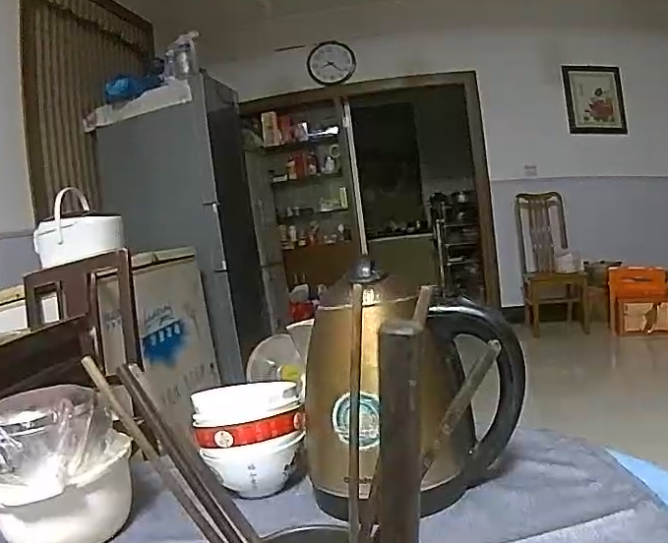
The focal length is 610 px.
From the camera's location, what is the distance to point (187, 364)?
8.172 ft

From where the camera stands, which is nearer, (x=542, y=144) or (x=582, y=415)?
(x=582, y=415)

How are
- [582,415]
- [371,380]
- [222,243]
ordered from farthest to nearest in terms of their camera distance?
[222,243]
[582,415]
[371,380]

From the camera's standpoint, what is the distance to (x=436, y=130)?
493.6 cm

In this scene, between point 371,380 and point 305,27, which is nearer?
point 371,380

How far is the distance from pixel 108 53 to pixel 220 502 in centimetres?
369.2

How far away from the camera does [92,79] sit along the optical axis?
3.21 meters

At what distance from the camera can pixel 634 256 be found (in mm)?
4456

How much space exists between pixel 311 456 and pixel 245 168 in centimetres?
319.1

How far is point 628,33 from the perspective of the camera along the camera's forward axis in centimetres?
432.8

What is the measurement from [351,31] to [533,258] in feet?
7.61

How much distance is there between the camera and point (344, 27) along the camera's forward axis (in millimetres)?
4666

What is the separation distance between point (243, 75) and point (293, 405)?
15.299ft

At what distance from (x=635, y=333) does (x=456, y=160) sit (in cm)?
203.8

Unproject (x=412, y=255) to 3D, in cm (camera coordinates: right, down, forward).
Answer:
(66.6, -14.6, 518.4)

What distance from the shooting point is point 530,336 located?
4.08 metres

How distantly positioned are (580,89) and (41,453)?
15.853 ft

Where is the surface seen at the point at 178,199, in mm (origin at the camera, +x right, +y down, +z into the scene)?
(-785, -396, 3025)

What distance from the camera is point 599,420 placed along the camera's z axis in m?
2.29

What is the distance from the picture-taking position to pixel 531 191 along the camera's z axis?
4575mm

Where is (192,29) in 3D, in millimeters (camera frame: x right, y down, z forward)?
(-1127, -1994, 4494)

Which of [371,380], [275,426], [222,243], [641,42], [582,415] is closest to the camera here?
[371,380]

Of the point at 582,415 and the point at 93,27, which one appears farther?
the point at 93,27
